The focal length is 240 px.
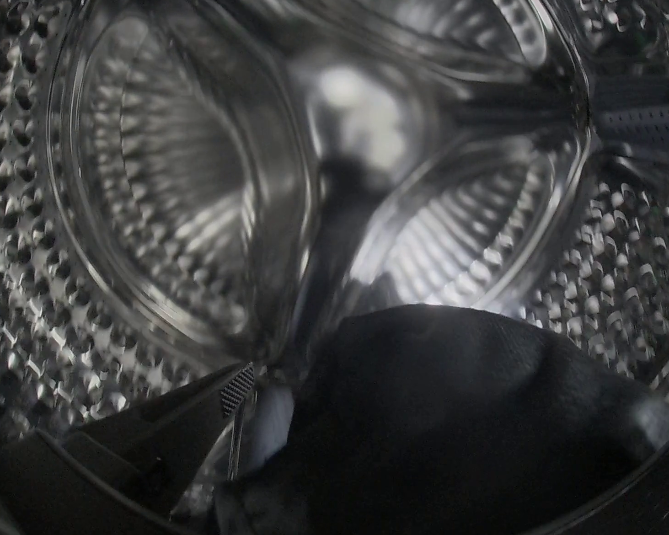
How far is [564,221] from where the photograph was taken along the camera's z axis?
7.37 inches

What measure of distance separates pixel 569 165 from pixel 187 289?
0.397 metres

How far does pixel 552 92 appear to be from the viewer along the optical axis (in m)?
0.126

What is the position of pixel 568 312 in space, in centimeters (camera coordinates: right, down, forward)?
(22.8, 5.2, 16.8)

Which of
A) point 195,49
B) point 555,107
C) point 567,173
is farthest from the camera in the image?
point 567,173

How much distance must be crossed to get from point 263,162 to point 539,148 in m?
0.243

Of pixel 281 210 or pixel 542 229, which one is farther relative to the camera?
pixel 542 229

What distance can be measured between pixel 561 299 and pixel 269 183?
0.289 metres

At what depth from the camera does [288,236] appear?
16.0 cm

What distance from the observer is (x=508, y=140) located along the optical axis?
0.146m

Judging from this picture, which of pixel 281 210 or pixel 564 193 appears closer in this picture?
pixel 281 210

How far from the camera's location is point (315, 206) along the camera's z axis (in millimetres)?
150

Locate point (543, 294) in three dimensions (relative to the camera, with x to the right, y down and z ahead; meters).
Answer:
(0.224, 0.035, 0.200)

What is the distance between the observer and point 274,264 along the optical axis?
17.4cm

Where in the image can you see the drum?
[194,169]

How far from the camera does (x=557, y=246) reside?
19.3 centimetres

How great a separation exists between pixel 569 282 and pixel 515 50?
0.229 m

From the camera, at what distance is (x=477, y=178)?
0.161m
